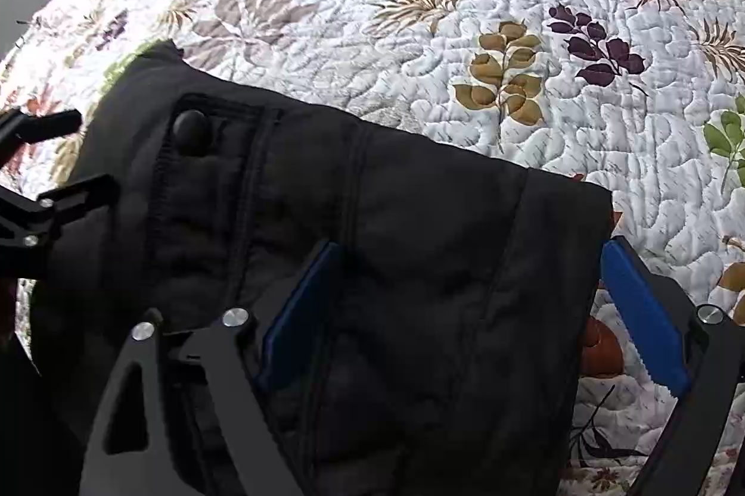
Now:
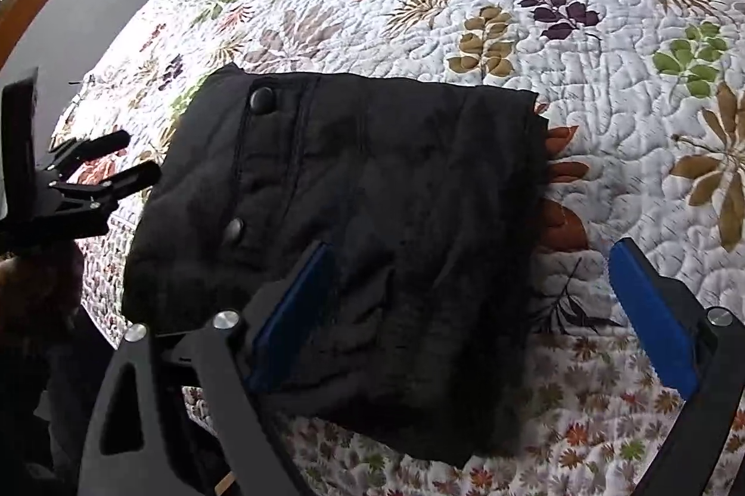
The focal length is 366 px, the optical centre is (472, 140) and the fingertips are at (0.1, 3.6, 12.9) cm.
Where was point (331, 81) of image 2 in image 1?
[300, 122]
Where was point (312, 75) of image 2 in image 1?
[270, 103]
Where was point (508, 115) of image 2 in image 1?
[580, 234]
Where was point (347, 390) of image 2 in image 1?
out of view
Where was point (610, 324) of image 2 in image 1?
[634, 454]
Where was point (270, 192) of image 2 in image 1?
[202, 284]
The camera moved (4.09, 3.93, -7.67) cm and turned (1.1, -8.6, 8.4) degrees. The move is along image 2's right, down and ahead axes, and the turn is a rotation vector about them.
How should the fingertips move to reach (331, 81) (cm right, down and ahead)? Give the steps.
Match in image 1: (300, 122)
Lens distortion: small
With the camera's turn undone = (300, 122) rotated by (-1.1, 8.6, -8.4) degrees = (363, 150)
Disparity in y = 150 - 81 = 69 px
Pixels from centre = 150 - 140 = 10 px
Depth = (focal length * move down - pixels from centre * move ahead) / disparity = (366 * 3.93 - 10 * (-7.67)) / 69 = (1438.38 - (-76.7)) / 69 = 1515.08 / 69 = 22.0 cm
Right of the camera ~ -9.0 cm
Down from the camera ~ -3.8 cm
Offset = (right, down, depth) - fingertips = (-9.0, -3.8, 22.0) - (0.1, 3.6, 12.9) = (-9.1, -7.4, 9.1) cm
Between the fingers? no
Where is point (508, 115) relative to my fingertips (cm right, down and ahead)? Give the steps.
Match in image 1: (580, 234)
Lens distortion: small
With the camera's turn undone = (580, 234) rotated by (-1.1, 8.6, -8.4) degrees = (658, 225)
Disparity in x = 658 - 508 = 150 px
Pixels from centre = 658 - 472 = 186 px
Depth = (focal length * move right - pixels from centre * move ahead) / disparity = (366 * 4.09 - 186 * (-7.67)) / 150 = (1496.94 - (-1426.62)) / 150 = 2923.56 / 150 = 19.5 cm
Right of the camera = (x - centre x) * depth / focal length = (508 - 472) * 19.5 / 366 = 1.9 cm
Down from the camera = (y - centre y) * depth / focal length = (115 - 140) * 19.5 / 366 = -1.3 cm
Offset = (right, down, depth) - fingertips = (1.9, -1.3, 19.5) - (0.1, 3.6, 12.9) = (1.8, -4.9, 6.6) cm
Between the fingers? no
